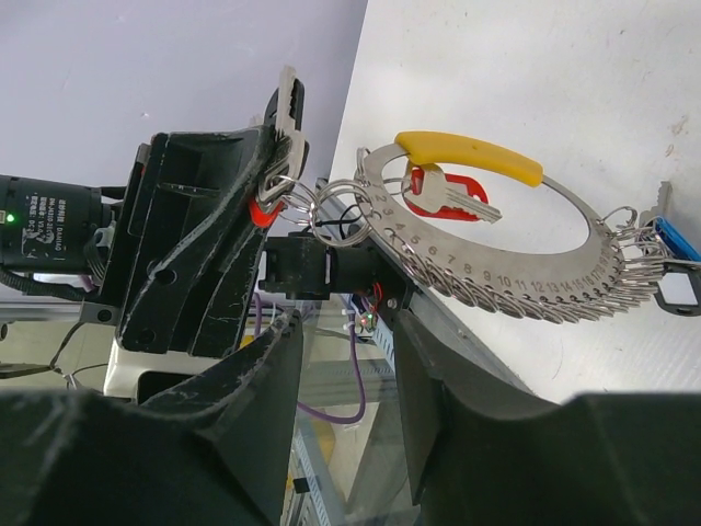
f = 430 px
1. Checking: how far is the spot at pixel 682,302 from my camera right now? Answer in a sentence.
Seen from the camera, the spot at pixel 682,302 lies at a depth of 23.0 centimeters.
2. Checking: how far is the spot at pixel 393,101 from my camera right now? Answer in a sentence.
Seen from the camera, the spot at pixel 393,101 lies at a depth of 56.4 centimeters.
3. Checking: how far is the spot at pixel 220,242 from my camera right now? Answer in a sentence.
Seen from the camera, the spot at pixel 220,242 lies at a depth of 17.3 centimeters.
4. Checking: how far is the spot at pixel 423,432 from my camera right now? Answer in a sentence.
Seen from the camera, the spot at pixel 423,432 lies at a depth of 8.8 centimeters.
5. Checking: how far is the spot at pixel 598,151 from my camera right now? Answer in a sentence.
Seen from the camera, the spot at pixel 598,151 lies at a depth of 28.8 centimeters.
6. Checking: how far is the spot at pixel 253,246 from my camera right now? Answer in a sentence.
Seen from the camera, the spot at pixel 253,246 lies at a depth of 17.9 centimeters.
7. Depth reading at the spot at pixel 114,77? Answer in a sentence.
The range from the camera to the spot at pixel 114,77 is 63.8 centimeters.
